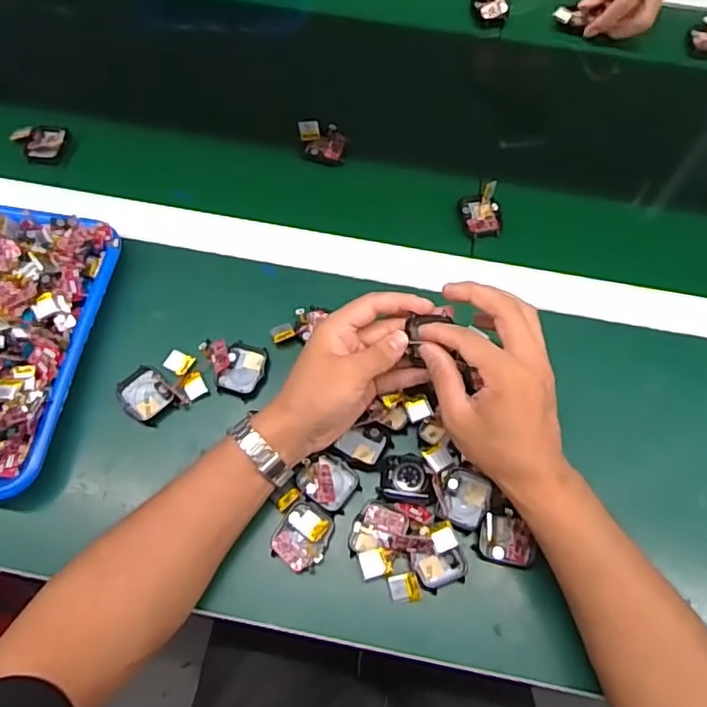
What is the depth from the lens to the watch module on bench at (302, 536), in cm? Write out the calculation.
Edge pixels: (324, 512), (283, 562)
Actual size across the line of sight ≈ 5.0 cm
Apparent size = sqrt((324 - 283)^2 + (562 - 512)^2) = 65 px
Focal length ≈ 600 px
Distance = focal length * actual size / apparent size = 600 * 5.0 / 65 = 46.2 cm
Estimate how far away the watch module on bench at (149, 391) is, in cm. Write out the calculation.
Edge pixels: (125, 412), (166, 378)
Actual size across the line of sight ≈ 4.5 cm
Apparent size = sqrt((166 - 125)^2 + (412 - 378)^2) = 53 px
Distance = focal length * actual size / apparent size = 600 * 4.5 / 53 = 50.9 cm
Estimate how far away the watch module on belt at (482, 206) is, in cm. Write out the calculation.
Edge pixels: (486, 182), (494, 236)
Actual size across the line of sight ≈ 5.2 cm
Apparent size = sqrt((494 - 486)^2 + (236 - 182)^2) = 55 px
Distance = focal length * actual size / apparent size = 600 * 5.2 / 55 = 56.7 cm
